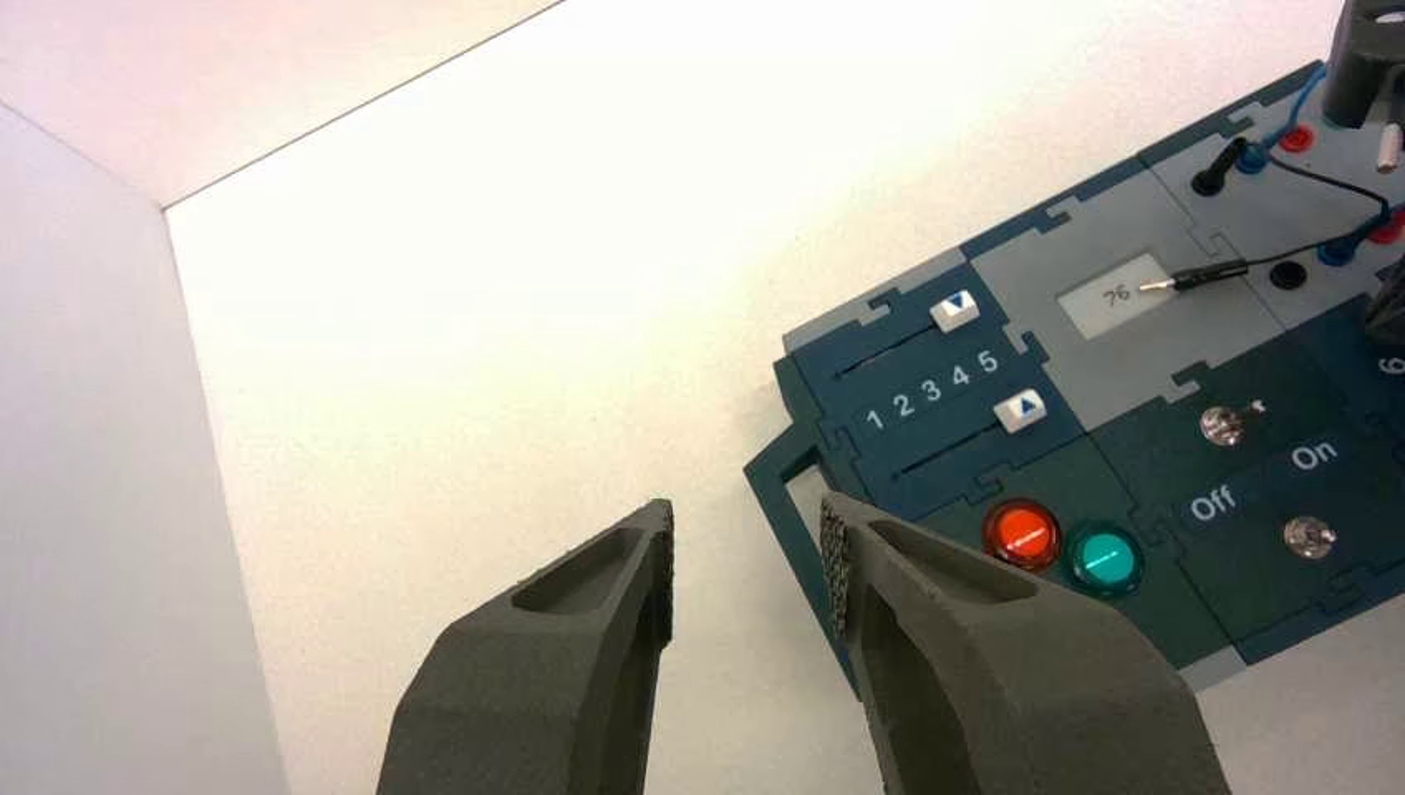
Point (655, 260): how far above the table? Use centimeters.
~0.0 centimeters.
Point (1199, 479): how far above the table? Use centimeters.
~8.8 centimeters.
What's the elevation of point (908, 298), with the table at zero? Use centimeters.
~8.8 centimeters.
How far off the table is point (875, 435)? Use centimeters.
~8.9 centimeters.
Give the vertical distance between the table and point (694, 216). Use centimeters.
~0.0 centimeters.
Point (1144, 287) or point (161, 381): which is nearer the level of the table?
Point (161, 381).
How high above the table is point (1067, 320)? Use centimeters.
~8.7 centimeters.
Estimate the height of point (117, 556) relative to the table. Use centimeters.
~8.6 centimeters.
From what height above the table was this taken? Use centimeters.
~42.7 centimeters.
